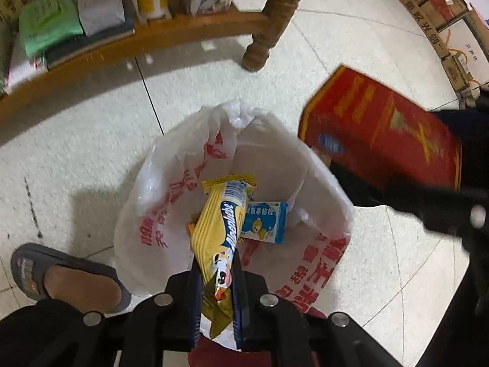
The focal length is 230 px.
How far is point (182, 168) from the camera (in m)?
0.246
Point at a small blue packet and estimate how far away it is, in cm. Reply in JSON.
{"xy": [264, 222], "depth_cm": 34.5}
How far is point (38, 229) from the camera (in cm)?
39.0
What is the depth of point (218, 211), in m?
0.119
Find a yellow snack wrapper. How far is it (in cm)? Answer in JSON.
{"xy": [222, 223], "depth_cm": 11.1}
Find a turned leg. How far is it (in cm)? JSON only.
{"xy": [271, 19], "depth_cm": 32.3}
